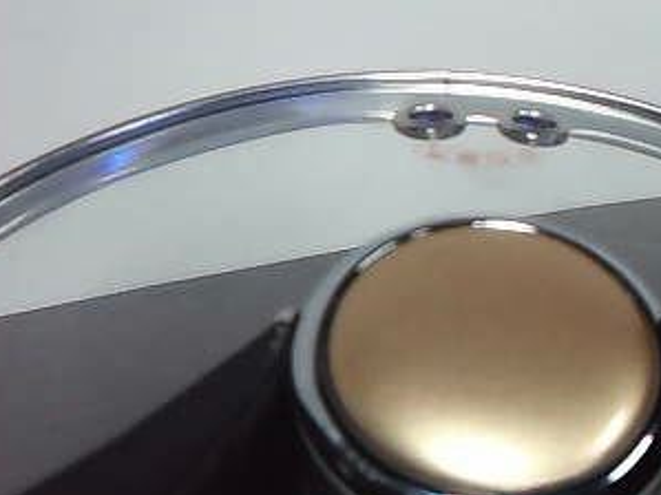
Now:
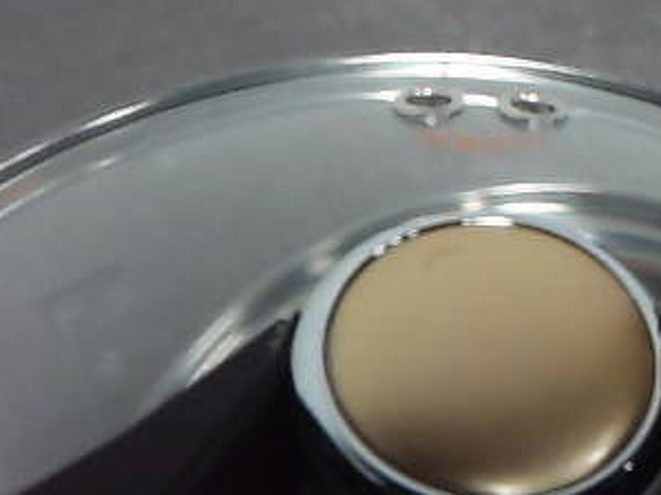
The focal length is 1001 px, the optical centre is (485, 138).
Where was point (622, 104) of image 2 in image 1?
moved
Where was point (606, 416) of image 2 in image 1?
moved
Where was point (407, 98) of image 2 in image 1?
moved
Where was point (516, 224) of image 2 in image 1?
moved
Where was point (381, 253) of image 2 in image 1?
moved
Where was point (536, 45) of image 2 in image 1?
out of view
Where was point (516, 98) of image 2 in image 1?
moved
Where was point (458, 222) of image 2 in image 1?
moved
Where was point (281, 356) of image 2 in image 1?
on the gripper
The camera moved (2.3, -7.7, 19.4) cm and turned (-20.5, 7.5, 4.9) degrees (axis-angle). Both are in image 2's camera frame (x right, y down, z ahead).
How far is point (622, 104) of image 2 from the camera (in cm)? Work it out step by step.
Match in image 1: it moved, so can't triangulate
Estimated depth: about 18.9 cm
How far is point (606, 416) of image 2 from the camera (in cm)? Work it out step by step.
Match in image 1: it moved, so can't triangulate
Estimated depth: about 10.0 cm
